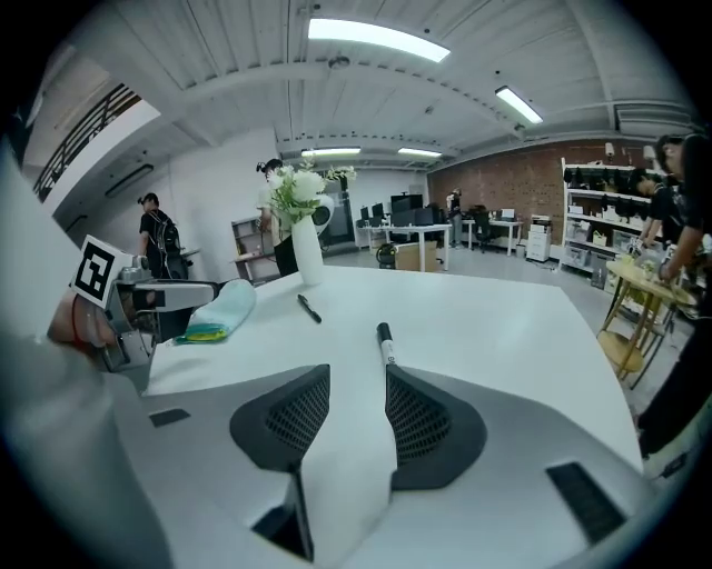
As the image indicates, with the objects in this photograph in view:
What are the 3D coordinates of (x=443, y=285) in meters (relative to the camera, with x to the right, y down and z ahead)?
(0.189, 0.003, 0.345)

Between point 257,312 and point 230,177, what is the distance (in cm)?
308.7

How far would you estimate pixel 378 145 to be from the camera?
129.19 inches

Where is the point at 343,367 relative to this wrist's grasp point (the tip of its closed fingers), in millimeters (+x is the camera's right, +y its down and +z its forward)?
(-9, 43, 74)

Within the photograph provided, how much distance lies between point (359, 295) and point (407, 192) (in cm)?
587.9

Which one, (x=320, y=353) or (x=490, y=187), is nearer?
(x=320, y=353)

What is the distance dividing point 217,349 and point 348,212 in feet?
17.529

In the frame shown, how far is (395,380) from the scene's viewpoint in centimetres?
9.0

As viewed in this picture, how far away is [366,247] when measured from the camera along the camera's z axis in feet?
17.064

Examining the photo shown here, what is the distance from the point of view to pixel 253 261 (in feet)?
8.224

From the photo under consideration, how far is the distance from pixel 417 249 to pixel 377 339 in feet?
8.149

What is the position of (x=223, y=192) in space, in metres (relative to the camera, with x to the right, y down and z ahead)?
(-2.168, -1.474, 2.096)

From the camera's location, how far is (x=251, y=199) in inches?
91.15

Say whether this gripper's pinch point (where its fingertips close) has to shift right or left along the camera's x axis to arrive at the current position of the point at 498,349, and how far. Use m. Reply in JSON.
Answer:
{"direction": "right", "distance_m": 0.175}

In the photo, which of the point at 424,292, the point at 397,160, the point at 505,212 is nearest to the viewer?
the point at 424,292

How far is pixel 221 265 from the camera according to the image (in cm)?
238.3

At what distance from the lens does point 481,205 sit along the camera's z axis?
3371mm

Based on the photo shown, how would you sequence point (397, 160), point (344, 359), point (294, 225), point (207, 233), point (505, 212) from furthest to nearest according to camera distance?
point (397, 160) → point (505, 212) → point (207, 233) → point (294, 225) → point (344, 359)

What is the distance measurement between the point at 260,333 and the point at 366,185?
5.551 meters

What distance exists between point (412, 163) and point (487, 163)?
2225 millimetres

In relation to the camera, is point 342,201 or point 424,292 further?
point 342,201

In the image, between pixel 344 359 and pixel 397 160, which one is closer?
pixel 344 359

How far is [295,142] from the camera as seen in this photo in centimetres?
282.2

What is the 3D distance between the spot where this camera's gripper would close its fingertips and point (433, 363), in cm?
11.2

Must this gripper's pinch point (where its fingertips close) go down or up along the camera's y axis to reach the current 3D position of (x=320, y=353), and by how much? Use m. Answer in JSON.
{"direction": "down", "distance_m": 0.038}

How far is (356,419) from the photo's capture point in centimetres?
12.0

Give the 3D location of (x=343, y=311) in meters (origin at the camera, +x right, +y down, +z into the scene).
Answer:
(-0.025, 0.052, 0.305)
